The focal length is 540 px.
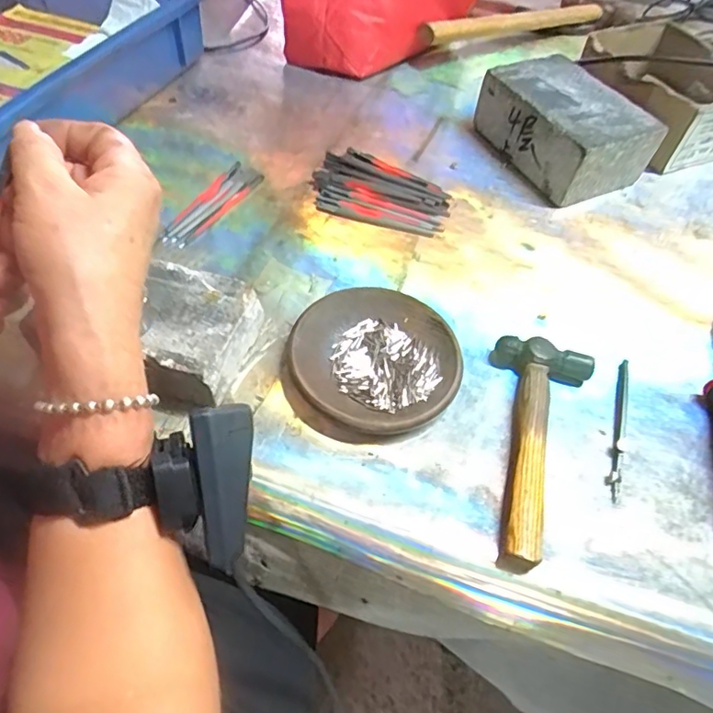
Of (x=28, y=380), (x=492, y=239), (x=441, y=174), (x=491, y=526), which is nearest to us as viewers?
(x=491, y=526)

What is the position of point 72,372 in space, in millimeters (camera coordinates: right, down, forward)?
(-122, 7, 233)

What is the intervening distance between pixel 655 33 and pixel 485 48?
18.9 centimetres

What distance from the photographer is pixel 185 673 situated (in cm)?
23.1

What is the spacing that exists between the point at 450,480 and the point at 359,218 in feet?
0.801

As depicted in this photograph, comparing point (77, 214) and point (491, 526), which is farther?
point (491, 526)

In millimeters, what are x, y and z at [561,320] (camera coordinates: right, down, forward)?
(155, -27, 409)

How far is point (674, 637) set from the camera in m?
0.288

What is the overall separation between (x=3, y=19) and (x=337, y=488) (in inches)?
28.09

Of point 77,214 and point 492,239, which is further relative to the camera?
point 492,239

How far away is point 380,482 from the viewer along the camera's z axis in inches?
12.77

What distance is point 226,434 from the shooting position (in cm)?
25.3

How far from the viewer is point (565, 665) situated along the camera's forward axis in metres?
0.361

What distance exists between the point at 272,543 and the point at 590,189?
0.407 meters

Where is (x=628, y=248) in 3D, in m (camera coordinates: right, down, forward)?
(0.234, -0.093, 0.466)

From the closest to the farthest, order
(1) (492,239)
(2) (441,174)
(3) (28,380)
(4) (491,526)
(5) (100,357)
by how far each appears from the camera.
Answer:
(5) (100,357)
(4) (491,526)
(3) (28,380)
(1) (492,239)
(2) (441,174)

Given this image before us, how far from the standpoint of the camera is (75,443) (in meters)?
0.233

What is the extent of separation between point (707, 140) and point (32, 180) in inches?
22.77

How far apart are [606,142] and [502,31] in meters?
0.325

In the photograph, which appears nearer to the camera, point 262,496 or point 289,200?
point 262,496

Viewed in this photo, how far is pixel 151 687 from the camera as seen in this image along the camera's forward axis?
0.220m

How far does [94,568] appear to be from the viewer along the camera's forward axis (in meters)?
0.227

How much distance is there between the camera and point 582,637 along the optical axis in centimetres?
30.2
